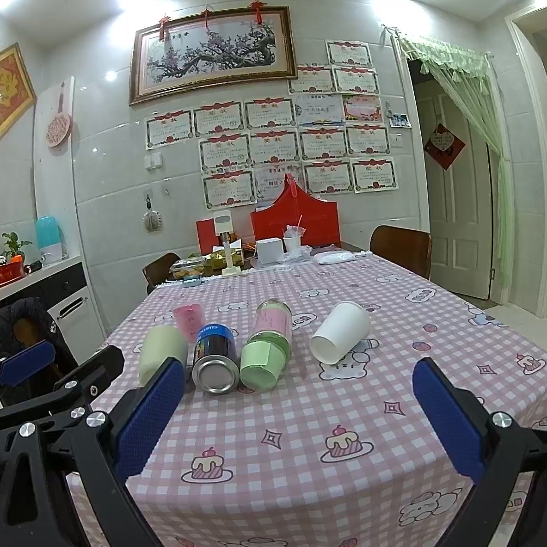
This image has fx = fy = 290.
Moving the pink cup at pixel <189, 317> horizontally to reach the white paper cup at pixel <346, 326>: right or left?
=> Right.
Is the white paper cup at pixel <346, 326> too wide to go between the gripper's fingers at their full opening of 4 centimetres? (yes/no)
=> Yes.
